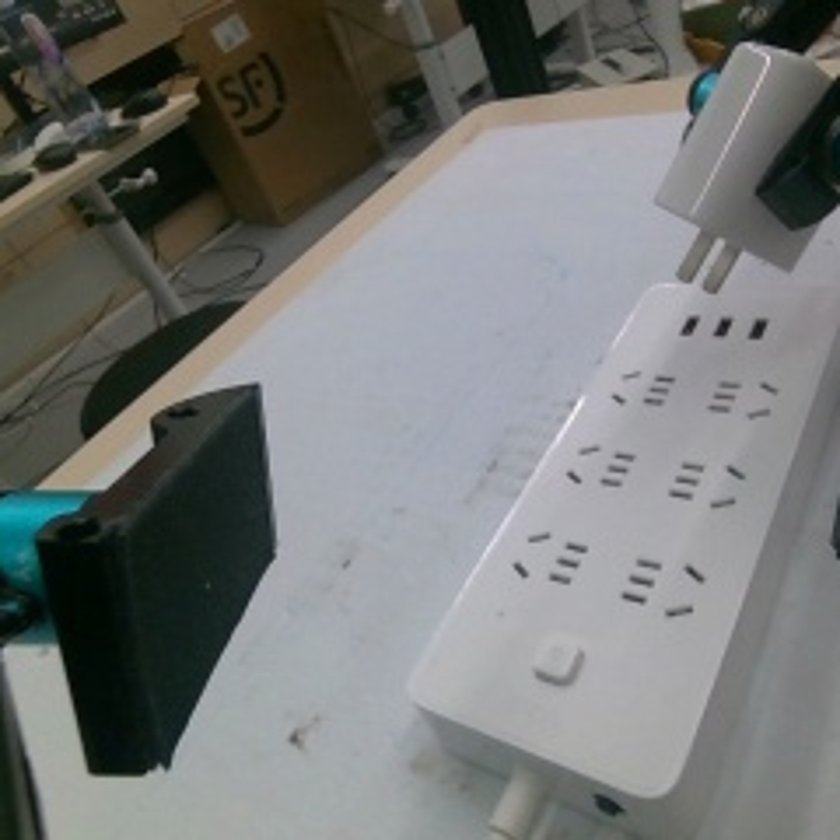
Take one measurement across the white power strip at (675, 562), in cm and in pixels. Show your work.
Real size ≈ 9.1 cm
Edges: (511, 508), (777, 596)
Apparent size = √((777 − 511)² + (596 − 508)²) = 280 px
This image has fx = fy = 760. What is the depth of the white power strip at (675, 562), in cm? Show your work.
Depth = focal length × real size / apparent size = 760 × 9.1 / 280 = 24.7 cm
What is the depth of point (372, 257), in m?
0.543
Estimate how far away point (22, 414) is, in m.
2.116
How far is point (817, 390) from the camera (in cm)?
26.9
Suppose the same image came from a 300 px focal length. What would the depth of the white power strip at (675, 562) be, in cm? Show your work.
Depth = focal length × real size / apparent size = 300 × 9.1 / 280 = 9.8 cm
